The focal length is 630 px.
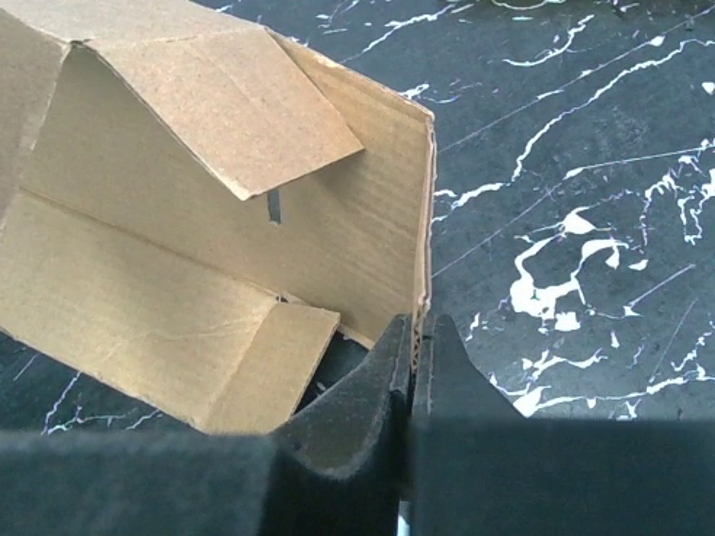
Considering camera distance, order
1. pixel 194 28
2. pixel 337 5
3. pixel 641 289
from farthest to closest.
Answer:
1. pixel 337 5
2. pixel 641 289
3. pixel 194 28

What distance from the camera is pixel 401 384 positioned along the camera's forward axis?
99mm

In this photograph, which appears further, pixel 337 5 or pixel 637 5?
pixel 337 5

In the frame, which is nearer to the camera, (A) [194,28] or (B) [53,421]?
(A) [194,28]

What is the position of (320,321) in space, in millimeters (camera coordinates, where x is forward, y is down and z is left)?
(197, 16, 10)

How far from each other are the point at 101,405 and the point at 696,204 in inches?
8.09

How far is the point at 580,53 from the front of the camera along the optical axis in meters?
0.226

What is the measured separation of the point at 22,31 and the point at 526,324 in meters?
0.148

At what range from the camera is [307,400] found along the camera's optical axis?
0.651 ft

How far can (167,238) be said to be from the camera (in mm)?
209

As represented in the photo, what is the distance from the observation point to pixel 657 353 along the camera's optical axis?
182mm

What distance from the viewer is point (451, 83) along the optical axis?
23.2 cm

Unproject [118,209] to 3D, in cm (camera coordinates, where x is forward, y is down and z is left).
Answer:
(20.8, -1.8, 7.3)

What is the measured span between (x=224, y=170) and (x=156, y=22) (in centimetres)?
4.2

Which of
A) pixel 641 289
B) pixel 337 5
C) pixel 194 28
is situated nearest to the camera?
pixel 194 28

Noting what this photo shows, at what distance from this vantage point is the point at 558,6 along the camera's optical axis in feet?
0.771

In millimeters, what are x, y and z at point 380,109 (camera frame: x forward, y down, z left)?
(133, -33, -5)

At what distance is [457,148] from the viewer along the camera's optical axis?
0.222 meters

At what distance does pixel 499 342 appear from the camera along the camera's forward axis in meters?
0.195

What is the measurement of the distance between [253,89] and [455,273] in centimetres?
9.8

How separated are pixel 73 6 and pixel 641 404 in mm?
173

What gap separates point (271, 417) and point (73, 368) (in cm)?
7.5
